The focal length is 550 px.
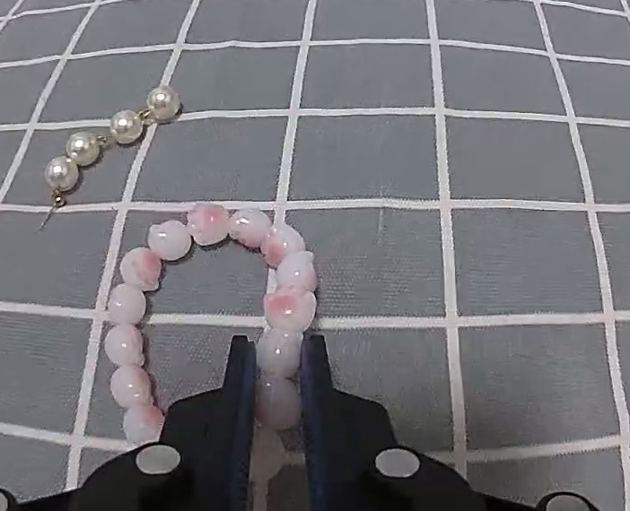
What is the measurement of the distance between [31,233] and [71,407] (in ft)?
0.20

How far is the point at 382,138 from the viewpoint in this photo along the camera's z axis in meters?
0.18

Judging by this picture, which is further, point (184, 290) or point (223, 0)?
point (223, 0)

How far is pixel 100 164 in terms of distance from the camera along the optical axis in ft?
0.58

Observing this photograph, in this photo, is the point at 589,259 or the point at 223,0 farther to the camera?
the point at 223,0

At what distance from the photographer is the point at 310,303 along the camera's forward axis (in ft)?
0.48

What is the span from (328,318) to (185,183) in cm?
6.4

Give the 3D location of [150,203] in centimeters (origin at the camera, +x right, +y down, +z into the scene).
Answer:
(-5.2, -1.6, 16.8)

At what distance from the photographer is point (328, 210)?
6.51 inches

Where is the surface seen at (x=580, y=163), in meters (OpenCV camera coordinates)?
(0.091, -0.030, 0.172)

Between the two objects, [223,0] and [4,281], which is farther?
[223,0]

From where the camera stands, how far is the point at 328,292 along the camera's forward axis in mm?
153

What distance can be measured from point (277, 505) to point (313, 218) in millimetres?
82

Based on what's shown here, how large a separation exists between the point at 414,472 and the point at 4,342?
0.421 feet

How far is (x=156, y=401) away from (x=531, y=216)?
12.3cm

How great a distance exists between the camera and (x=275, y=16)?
8.27 inches

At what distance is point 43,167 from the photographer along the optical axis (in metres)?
0.17

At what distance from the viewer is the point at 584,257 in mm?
156

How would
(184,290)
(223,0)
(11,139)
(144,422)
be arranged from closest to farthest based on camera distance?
(144,422), (184,290), (11,139), (223,0)

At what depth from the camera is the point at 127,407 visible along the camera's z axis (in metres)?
0.14

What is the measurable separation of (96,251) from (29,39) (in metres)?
0.12

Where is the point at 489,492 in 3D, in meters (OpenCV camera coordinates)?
(0.045, 0.061, 0.128)

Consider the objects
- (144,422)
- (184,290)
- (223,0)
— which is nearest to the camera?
(144,422)
